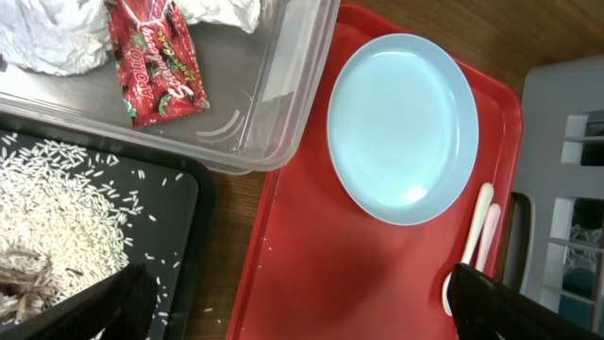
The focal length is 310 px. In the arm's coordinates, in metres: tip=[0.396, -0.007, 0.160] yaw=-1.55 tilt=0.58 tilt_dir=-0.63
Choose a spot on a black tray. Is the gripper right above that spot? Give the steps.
Black tray: at (190, 222)
Spot straight below the gripper: (226, 210)
Offset right in the picture: about -0.028 m
Offset up in the picture: about -0.008 m
Picture right, in the arm's axes = (cos(yaw), sin(yaw)) = (cos(-1.55), sin(-1.55)) = (0.021, -1.000)
Picture up, in the arm's axes = (-sin(yaw), cos(yaw)) = (1.000, 0.021)
Move = offset right * picture right + offset up * picture up = -0.028 * (0.021, -1.000) + (-0.008) * (1.000, 0.021) = (-0.009, 0.028) m
New position = tip + move = (0.396, -0.007) + (-0.009, 0.028) = (0.387, 0.021) m
Length of the move = sqrt((-0.009)^2 + 0.028^2) = 0.029 m
Lined up (within 0.02 m)? 0.029 >= 0.02, so no
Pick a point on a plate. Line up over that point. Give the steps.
Plate: at (403, 127)
Spot straight below the gripper: (226, 210)
Offset right in the picture: about 0.178 m
Offset up in the picture: about 0.077 m
Picture right, in the arm's axes = (cos(yaw), sin(yaw)) = (cos(-1.55), sin(-1.55)) = (0.021, -1.000)
Picture up, in the arm's axes = (-sin(yaw), cos(yaw)) = (1.000, 0.021)
Move = offset right * picture right + offset up * picture up = 0.178 * (0.021, -1.000) + 0.077 * (1.000, 0.021) = (0.081, -0.176) m
New position = tip + move = (0.396, -0.007) + (0.081, -0.176) = (0.477, -0.183) m
Length of the move = sqrt(0.081^2 + (-0.176)^2) = 0.194 m
Lined up before the move (within 0.02 m)? 0.194 >= 0.02, so no
